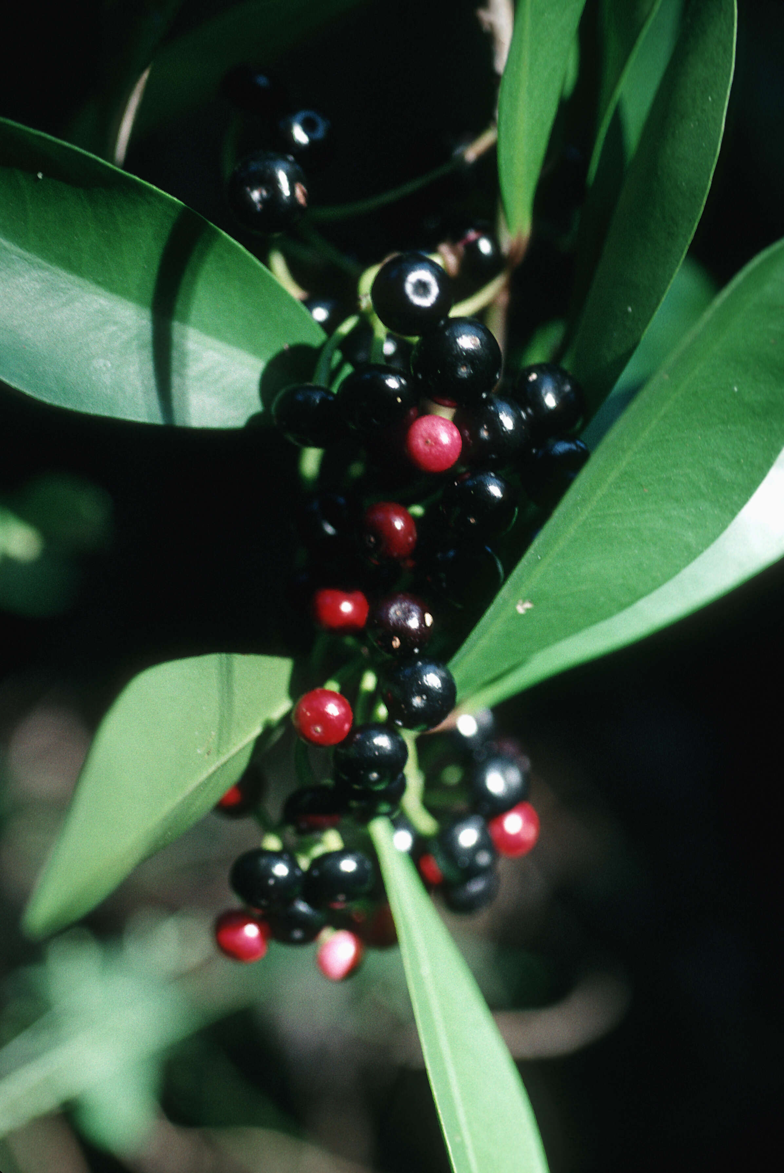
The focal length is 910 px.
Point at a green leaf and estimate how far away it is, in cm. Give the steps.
Location: (156, 772)
Edges: (25, 927), (254, 657)
Apparent span = √((254 − 25)² + (927 − 657)²) = 354 px
Physical span ≈ 2.7 cm
Distance = focal length × physical span / apparent span = 910 × 2.7 / 354 = 6.9 cm
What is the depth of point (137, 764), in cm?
6.9
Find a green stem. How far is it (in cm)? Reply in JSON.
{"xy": [331, 350], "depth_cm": 7.7}
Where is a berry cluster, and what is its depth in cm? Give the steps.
Location: (392, 578)
Edges: (328, 128), (349, 972)
Apparent span = √((349 − 328)² + (972 − 128)²) = 844 px
Physical span ≈ 7.3 cm
Distance = focal length × physical span / apparent span = 910 × 7.3 / 844 = 7.9 cm
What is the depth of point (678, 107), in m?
0.070
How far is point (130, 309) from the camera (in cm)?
7.7
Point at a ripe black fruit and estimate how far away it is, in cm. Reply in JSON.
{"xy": [457, 361], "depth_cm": 7.1}
